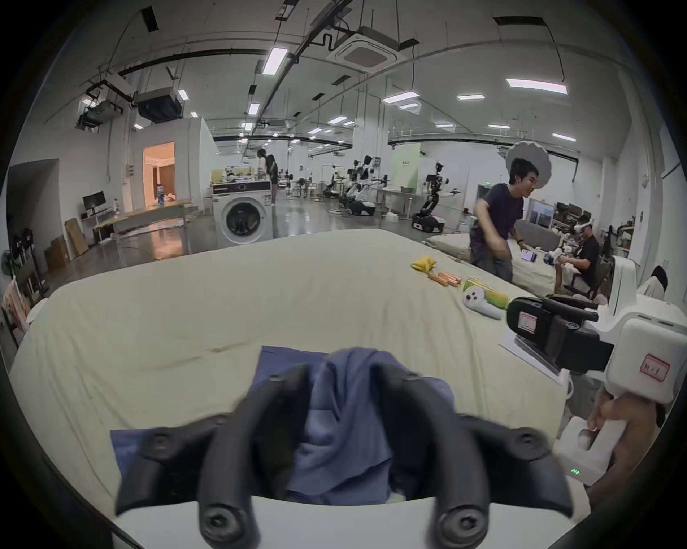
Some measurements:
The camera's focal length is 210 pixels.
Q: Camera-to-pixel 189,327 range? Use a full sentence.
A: Seen from the camera, pixel 189,327 lies at a depth of 0.35 meters.
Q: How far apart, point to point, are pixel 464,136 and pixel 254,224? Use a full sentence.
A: Pixel 464,136 and pixel 254,224 are 9.10 meters apart.
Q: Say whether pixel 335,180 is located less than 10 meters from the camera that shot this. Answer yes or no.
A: yes
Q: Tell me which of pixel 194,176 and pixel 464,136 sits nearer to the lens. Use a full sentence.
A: From the camera's viewpoint, the closer of pixel 194,176 and pixel 464,136 is pixel 194,176.
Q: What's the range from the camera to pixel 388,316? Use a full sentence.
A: In this image, the depth of pixel 388,316 is roughly 0.46 meters.
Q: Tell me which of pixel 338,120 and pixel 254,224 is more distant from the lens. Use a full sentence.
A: Out of pixel 338,120 and pixel 254,224, the one further from the camera is pixel 338,120.
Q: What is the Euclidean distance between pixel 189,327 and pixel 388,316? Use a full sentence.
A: Measured in 3D, the distance from pixel 189,327 to pixel 388,316 is 0.45 meters.
